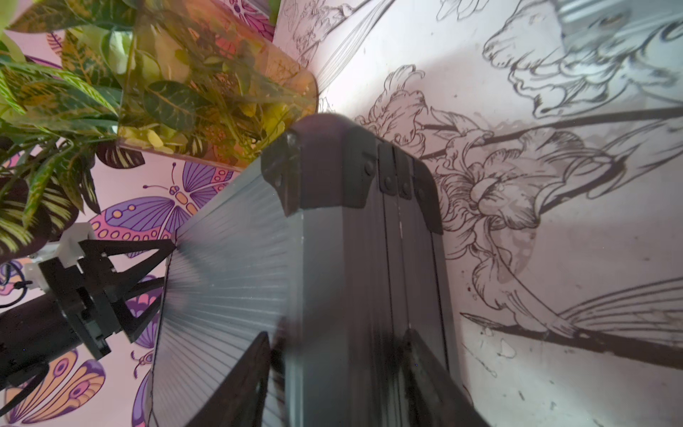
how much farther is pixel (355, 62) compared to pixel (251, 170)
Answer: Approximately 0.110 m.
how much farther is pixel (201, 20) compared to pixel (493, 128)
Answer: Approximately 0.079 m.
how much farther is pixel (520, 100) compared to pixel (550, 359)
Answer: Approximately 0.022 m.
